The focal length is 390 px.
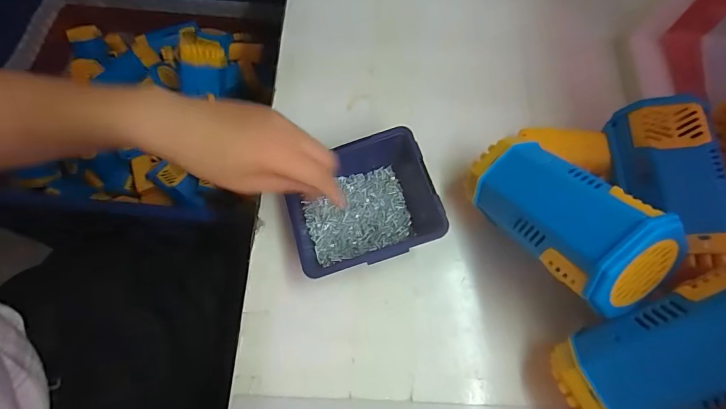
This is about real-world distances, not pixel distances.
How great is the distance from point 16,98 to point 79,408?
26.2 cm

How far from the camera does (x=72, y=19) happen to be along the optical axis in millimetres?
1064

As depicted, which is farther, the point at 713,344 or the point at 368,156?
the point at 368,156

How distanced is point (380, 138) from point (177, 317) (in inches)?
11.07

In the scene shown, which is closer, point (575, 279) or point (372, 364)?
point (575, 279)

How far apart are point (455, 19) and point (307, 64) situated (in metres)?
0.181

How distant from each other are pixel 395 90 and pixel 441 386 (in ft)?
1.002

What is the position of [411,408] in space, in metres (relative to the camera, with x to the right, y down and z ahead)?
(0.040, 0.167, 0.323)

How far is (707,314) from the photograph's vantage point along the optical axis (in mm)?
238

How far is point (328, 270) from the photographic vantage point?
324mm

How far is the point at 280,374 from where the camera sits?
1.089ft

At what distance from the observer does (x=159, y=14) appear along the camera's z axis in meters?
1.057

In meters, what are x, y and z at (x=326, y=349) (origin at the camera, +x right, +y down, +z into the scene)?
(-0.032, 0.126, 0.341)

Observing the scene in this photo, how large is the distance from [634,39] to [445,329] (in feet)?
1.309

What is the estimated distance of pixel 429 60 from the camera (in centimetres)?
44.9

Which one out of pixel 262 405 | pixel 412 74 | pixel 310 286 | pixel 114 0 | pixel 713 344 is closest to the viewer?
pixel 713 344

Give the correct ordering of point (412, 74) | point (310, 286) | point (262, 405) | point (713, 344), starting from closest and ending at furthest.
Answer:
point (713, 344) < point (262, 405) < point (310, 286) < point (412, 74)

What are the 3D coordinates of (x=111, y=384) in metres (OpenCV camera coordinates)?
(-0.231, 0.165, 0.363)

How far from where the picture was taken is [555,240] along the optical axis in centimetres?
27.5

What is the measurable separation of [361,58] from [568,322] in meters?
0.346

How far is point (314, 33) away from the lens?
1.534 feet

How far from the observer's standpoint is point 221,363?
0.400 meters

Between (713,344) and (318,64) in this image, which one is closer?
(713,344)
